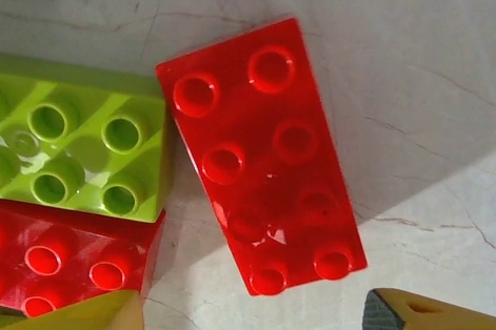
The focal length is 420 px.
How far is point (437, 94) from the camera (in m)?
0.105
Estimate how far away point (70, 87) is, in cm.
8.9
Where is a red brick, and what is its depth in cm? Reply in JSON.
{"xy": [258, 157], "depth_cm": 9.1}
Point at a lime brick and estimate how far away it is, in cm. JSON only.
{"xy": [43, 136], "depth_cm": 8.8}
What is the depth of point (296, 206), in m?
0.095
